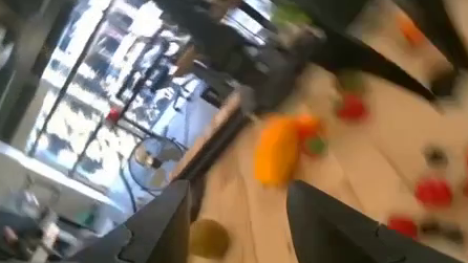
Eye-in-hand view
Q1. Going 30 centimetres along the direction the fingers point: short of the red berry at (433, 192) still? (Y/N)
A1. N

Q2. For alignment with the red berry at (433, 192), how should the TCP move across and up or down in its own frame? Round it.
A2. It's 6 inches right and 3 inches down in the gripper's frame.

